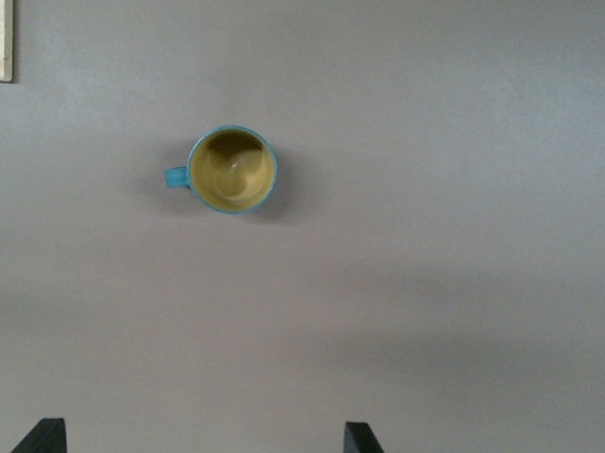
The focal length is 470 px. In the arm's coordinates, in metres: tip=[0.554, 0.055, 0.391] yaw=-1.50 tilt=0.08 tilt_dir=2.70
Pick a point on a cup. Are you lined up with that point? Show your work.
Cup: pixel (231, 171)
Going straight down, the gripper lands at: (241, 247)
Gap right in the image: about -0.011 m
Gap up in the image: about 0.087 m
Image right, in the arm's axes = (cos(yaw), sin(yaw)) = (cos(-1.50), sin(-1.50)) = (0.071, -0.997)
Image up, in the arm's axes = (-sin(yaw), cos(yaw)) = (0.997, 0.071)
Move = gap right * image right + gap up * image up = -0.011 * (0.071, -0.997) + 0.087 * (0.997, 0.071) = (0.086, 0.017) m
New position = tip + move = (0.554, 0.055) + (0.086, 0.017) = (0.640, 0.072) m
Distance to move = sqrt(0.086^2 + 0.017^2) = 0.088 m
Lined up (within 0.02 m)? 0.088 >= 0.02, so no
